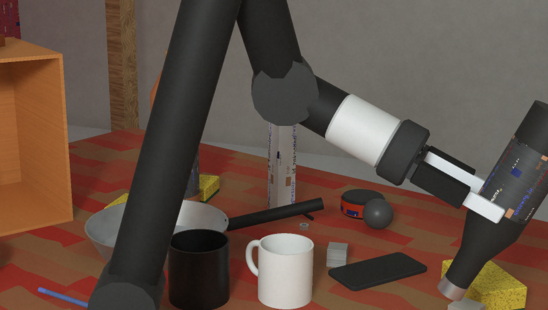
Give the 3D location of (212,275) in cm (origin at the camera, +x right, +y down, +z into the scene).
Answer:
(-8.6, 16.9, 102.6)

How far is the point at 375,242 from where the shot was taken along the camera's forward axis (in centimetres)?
128.3

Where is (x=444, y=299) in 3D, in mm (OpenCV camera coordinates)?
(252, 213, 1083)

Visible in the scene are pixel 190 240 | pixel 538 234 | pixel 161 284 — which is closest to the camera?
pixel 161 284

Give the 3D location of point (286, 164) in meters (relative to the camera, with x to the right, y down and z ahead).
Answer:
(0.023, 0.017, 1.359)

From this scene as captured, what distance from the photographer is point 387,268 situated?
1.161m

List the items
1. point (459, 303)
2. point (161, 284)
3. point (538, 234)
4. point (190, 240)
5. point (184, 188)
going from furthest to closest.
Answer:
point (538, 234) > point (190, 240) > point (459, 303) > point (161, 284) > point (184, 188)

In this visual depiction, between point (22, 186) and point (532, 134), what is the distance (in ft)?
3.635

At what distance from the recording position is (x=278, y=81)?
2.598 ft

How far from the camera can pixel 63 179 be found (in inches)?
53.14

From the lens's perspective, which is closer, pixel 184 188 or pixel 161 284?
pixel 184 188

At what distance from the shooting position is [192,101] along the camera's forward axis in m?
0.716

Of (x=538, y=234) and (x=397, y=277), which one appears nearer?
(x=397, y=277)

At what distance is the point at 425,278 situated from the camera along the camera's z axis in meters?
1.151

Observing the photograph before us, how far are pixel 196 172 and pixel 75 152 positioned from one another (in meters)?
0.539

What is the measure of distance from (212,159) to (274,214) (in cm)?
51.7

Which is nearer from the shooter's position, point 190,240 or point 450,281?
point 450,281

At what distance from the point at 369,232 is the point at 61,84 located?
1.996 feet

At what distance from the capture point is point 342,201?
140.3 cm

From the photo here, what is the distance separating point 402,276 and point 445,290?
338mm

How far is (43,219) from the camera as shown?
1.343 m

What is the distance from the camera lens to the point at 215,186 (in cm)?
150.2
